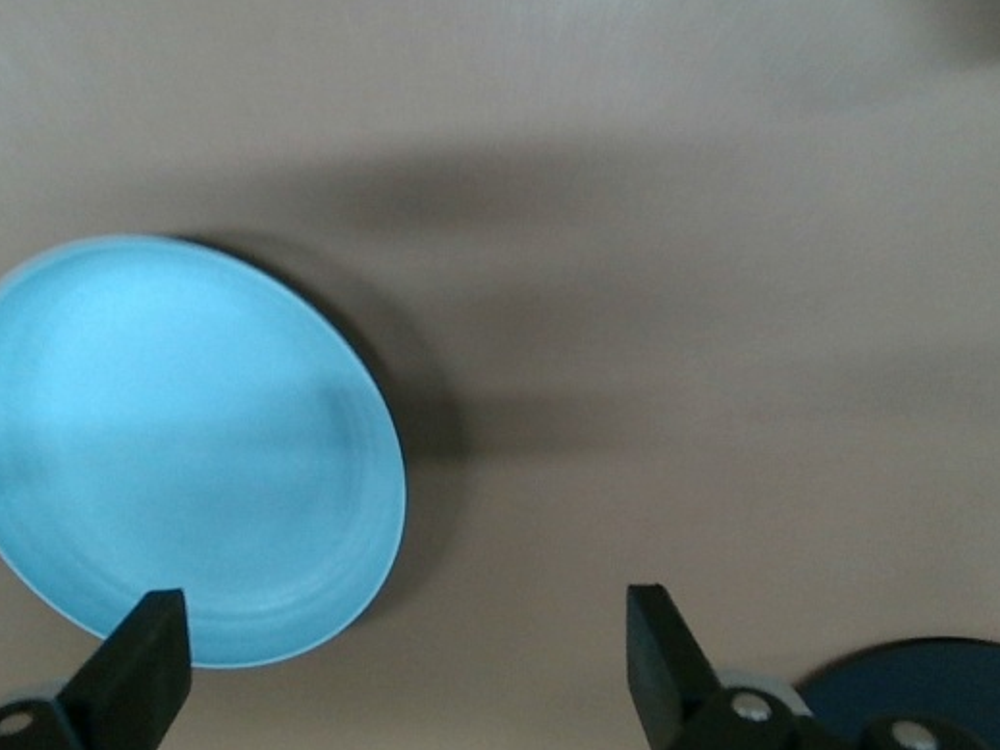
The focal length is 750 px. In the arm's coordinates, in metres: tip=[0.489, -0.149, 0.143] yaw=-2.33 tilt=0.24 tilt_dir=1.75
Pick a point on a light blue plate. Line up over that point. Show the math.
Light blue plate: pixel (166, 427)
Spot straight below the gripper: (481, 362)
Error right in the picture ≈ -0.140 m
Error up in the picture ≈ -0.036 m
Picture right, in the arm's axes = (cos(yaw), sin(yaw)) = (cos(-2.33), sin(-2.33)) = (-0.688, -0.725)
Picture up, in the arm's axes = (-sin(yaw), cos(yaw)) = (0.725, -0.688)
Move = error right * picture right + error up * picture up = -0.140 * (-0.688, -0.725) + (-0.036) * (0.725, -0.688) = (0.070, 0.126) m
New position = tip + move = (0.489, -0.149) + (0.070, 0.126) = (0.559, -0.023) m
Length of the move = sqrt(0.070^2 + 0.126^2) = 0.144 m
Lined up to begin with (within 0.02 m)? 0.144 >= 0.02, so no
